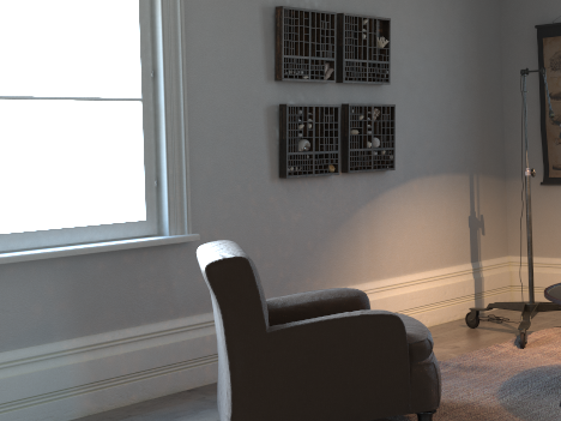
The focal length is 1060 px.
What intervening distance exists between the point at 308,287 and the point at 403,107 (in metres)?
1.43

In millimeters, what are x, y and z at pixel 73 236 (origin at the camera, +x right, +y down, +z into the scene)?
(-959, 120, 4969)

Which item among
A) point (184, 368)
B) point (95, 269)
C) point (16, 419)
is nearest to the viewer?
point (16, 419)

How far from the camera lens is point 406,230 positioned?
6.85 m

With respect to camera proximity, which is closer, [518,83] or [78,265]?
[78,265]

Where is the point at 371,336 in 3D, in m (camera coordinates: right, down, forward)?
(0.35, 0.48, 4.09)

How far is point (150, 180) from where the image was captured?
17.4 feet

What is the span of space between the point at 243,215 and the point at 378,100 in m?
1.38

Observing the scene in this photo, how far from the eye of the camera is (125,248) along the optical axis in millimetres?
5061

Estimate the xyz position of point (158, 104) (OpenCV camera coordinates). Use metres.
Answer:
(-0.61, -0.53, 5.32)

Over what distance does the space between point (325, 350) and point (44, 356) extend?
4.65 feet

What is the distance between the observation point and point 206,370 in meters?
5.50

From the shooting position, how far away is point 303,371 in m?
4.07

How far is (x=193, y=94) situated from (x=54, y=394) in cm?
165

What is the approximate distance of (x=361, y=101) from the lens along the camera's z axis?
6482 millimetres

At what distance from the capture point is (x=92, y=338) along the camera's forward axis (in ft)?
16.4

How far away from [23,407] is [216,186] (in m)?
1.53

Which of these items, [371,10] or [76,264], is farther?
[371,10]

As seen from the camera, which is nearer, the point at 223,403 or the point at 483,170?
the point at 223,403

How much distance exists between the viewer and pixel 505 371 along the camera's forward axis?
5375mm

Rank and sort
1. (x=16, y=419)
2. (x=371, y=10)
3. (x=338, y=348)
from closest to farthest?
(x=338, y=348), (x=16, y=419), (x=371, y=10)

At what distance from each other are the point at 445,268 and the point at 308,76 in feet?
6.13

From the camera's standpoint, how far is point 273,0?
5.89 m
